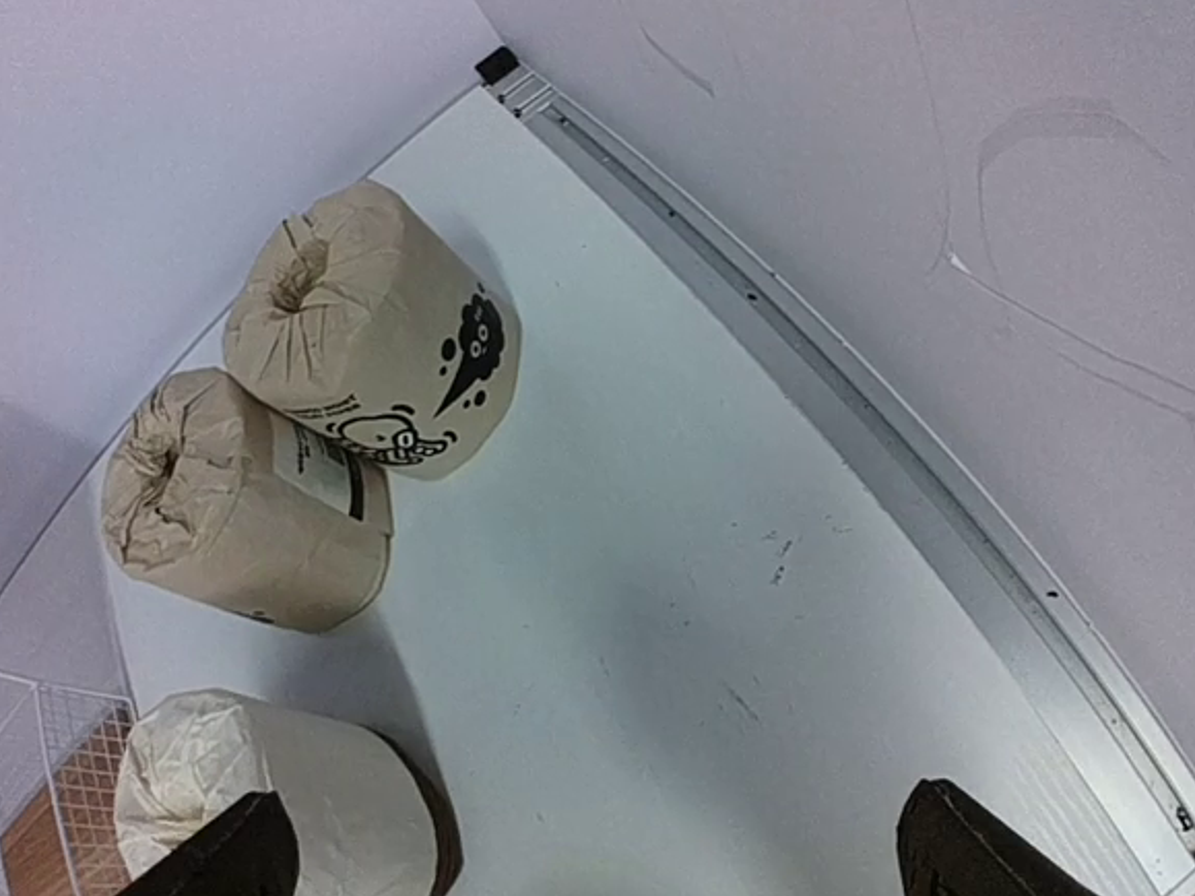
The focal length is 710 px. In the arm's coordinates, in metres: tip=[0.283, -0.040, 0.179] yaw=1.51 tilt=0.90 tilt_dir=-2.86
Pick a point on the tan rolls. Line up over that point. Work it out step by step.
Tan rolls: pixel (244, 500)
Spot straight below the gripper: (779, 772)
Error right in the picture ≈ -0.188 m
Error up in the picture ≈ 0.105 m
Picture right, in the arm's axes = (cos(yaw), sin(yaw)) = (cos(1.51), sin(1.51)) = (0.061, 0.998)
Picture up, in the arm's axes = (-sin(yaw), cos(yaw)) = (-0.998, 0.061)
Move = error right · picture right + error up · picture up = -0.188 · (0.061, 0.998) + 0.105 · (-0.998, 0.061) = (-0.116, -0.181) m
Target = tip + move = (0.283, -0.040) + (-0.116, -0.181) = (0.167, -0.221) m
Distance to move = √((-0.116)² + (-0.181)²) = 0.215 m
Lined up before the move (within 0.02 m)? 0.215 ≥ 0.02, so no
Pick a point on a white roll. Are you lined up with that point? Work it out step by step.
White roll: pixel (353, 826)
Spot straight below the gripper: (779, 772)
Error right in the picture ≈ -0.146 m
Error up in the picture ≈ -0.021 m
Picture right, in the arm's axes = (cos(yaw), sin(yaw)) = (cos(1.51), sin(1.51)) = (0.061, 0.998)
Picture up, in the arm's axes = (-sin(yaw), cos(yaw)) = (-0.998, 0.061)
Move = error right · picture right + error up · picture up = -0.146 · (0.061, 0.998) + (-0.021) · (-0.998, 0.061) = (0.012, -0.147) m
Target = tip + move = (0.283, -0.040) + (0.012, -0.147) = (0.295, -0.187) m
Distance to move = √(0.012² + (-0.147)²) = 0.147 m
Lined up (within 0.02 m)? 0.147 ≥ 0.02, so no
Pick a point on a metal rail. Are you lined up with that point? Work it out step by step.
Metal rail: pixel (882, 438)
Spot straight below the gripper: (779, 772)
Error right in the picture ≈ 0.056 m
Error up in the picture ≈ 0.138 m
Picture right, in the arm's axes = (cos(yaw), sin(yaw)) = (cos(1.51), sin(1.51)) = (0.061, 0.998)
Picture up, in the arm's axes = (-sin(yaw), cos(yaw)) = (-0.998, 0.061)
Move = error right · picture right + error up · picture up = 0.056 · (0.061, 0.998) + 0.138 · (-0.998, 0.061) = (-0.134, 0.064) m
Target = tip + move = (0.283, -0.040) + (-0.134, 0.064) = (0.149, 0.024) m
Distance to move = √((-0.134)² + 0.064²) = 0.148 m
Lined up (within 0.02 m)? 0.148 ≥ 0.02, so no
